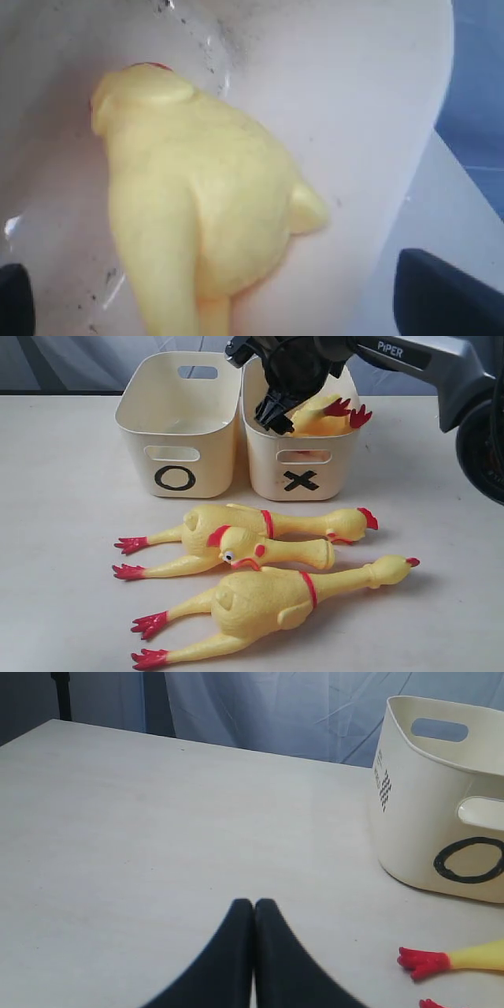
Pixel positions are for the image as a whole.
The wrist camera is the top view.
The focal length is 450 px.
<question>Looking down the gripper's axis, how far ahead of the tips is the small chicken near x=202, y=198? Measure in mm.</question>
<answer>approximately 63 mm</answer>
